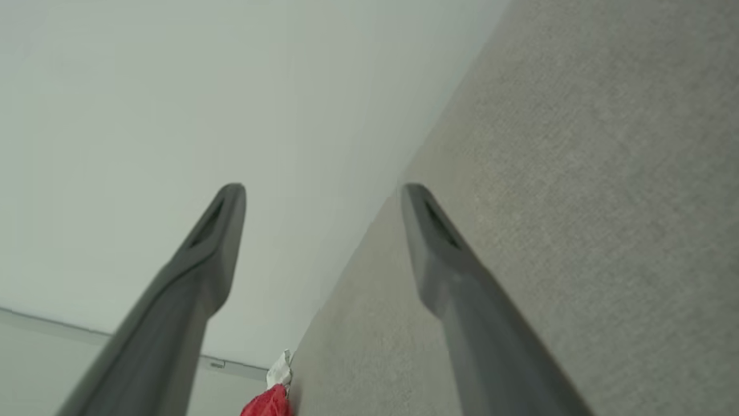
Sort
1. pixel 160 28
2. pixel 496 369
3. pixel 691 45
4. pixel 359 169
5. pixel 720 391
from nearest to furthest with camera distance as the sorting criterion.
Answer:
1. pixel 496 369
2. pixel 720 391
3. pixel 691 45
4. pixel 160 28
5. pixel 359 169

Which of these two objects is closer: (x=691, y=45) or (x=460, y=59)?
(x=691, y=45)

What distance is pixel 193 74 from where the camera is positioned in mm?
559

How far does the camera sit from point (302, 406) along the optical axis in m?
0.546

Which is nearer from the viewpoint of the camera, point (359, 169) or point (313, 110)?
point (313, 110)

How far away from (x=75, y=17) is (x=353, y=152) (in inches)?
18.48

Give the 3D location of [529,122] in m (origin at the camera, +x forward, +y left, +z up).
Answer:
(0.274, -0.107, 0.058)

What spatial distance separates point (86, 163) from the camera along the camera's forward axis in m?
0.651

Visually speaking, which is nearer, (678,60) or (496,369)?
(496,369)

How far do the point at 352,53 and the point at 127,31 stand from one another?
33.5cm

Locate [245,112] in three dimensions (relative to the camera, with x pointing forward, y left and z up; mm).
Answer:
(604, 200, 154)

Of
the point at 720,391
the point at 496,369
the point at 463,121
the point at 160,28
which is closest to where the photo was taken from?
the point at 496,369

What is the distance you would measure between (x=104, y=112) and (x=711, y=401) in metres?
0.747

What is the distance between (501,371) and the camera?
0.066m

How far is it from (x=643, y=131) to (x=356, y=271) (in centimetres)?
36.8

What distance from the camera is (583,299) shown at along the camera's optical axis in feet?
0.658

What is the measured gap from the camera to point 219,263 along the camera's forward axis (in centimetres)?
8.2

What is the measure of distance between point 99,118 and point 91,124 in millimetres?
21

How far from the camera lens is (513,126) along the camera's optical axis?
0.289 metres

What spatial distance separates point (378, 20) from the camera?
0.524 metres

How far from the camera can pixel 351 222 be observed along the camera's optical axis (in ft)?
2.493

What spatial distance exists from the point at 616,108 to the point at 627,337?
0.367ft

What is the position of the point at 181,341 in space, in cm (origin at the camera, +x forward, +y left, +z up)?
(6.7, 3.3, -2.4)
